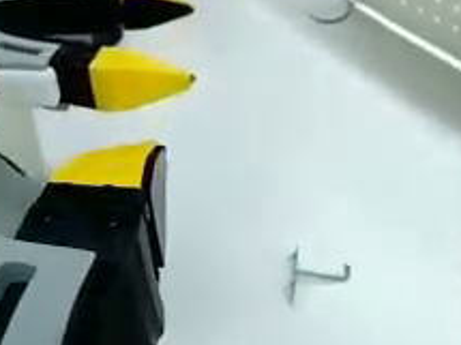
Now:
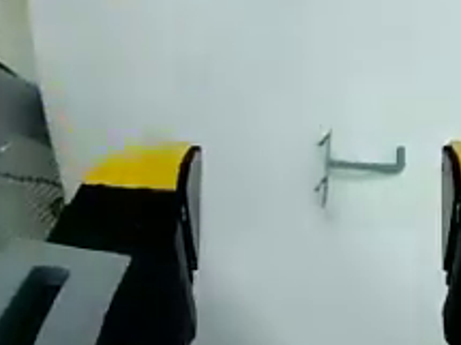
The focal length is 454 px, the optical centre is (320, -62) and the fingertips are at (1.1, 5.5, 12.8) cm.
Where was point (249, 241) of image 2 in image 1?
[232, 324]
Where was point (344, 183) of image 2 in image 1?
[307, 287]
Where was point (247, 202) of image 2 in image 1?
[231, 296]
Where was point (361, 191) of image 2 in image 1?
[319, 293]
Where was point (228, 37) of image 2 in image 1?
[215, 172]
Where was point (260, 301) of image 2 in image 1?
out of view
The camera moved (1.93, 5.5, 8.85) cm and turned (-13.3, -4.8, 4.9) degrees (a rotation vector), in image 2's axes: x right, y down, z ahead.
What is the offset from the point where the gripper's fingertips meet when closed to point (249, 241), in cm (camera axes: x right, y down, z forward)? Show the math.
Same point in image 1: (232, 324)
Lens distortion: too large to triangulate
Depth ~ 19.1 cm
Right of the camera ~ -3.6 cm
Down from the camera ~ 15.3 cm
Offset = (right, down, depth) - fingertips = (-3.6, 15.3, 19.1) - (1.1, 5.5, 12.8) = (-4.7, 9.8, 6.3) cm
Between the fingers? no
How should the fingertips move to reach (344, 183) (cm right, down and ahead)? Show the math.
Same point in image 1: (307, 287)
Lens distortion: too large to triangulate
Depth ~ 21.0 cm
Right of the camera ~ 1.2 cm
Down from the camera ~ 12.7 cm
Offset = (right, down, depth) - fingertips = (1.2, 12.7, 21.0) - (1.1, 5.5, 12.8) = (0.1, 7.2, 8.2) cm
Between the fingers? no
